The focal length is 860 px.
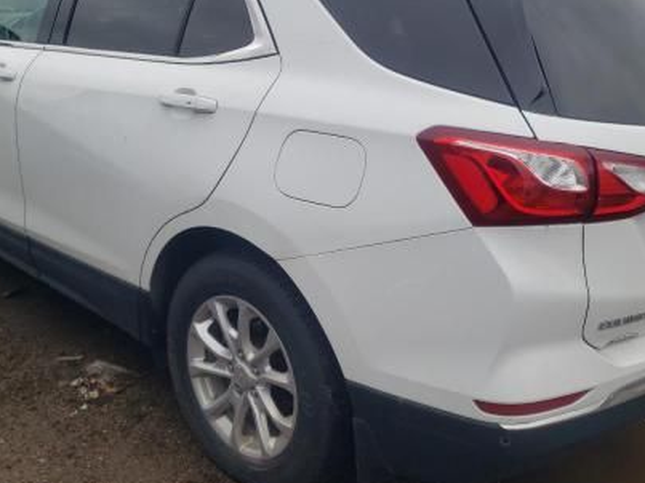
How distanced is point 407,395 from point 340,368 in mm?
235

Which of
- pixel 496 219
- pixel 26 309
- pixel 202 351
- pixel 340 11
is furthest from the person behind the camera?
pixel 26 309

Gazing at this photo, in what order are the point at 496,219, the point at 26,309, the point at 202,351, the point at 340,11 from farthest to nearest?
the point at 26,309, the point at 202,351, the point at 340,11, the point at 496,219

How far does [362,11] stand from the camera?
91.4 inches

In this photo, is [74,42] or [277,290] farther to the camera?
[74,42]

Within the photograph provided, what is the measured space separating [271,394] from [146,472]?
1.87 feet

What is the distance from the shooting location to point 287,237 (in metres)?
2.31

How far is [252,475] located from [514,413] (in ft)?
3.26

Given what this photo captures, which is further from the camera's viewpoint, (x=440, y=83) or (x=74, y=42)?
(x=74, y=42)

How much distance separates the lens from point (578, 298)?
6.62ft

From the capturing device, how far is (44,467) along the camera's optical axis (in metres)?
2.87

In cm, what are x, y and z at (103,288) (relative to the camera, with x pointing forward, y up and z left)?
(313, -17, 80)

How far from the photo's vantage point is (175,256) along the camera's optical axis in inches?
110

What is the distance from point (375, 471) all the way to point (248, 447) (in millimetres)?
526

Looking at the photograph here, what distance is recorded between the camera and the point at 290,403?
264 centimetres

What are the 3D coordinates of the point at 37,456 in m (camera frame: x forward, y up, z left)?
(2.93, -0.73, 0.97)

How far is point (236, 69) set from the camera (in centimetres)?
255

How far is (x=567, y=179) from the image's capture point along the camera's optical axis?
197 cm

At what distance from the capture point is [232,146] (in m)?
2.47

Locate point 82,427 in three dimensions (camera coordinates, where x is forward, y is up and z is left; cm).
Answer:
(313, -67, 87)

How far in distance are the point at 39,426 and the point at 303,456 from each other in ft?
3.74

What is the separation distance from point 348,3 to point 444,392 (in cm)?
107

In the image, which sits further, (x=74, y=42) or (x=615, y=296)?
(x=74, y=42)
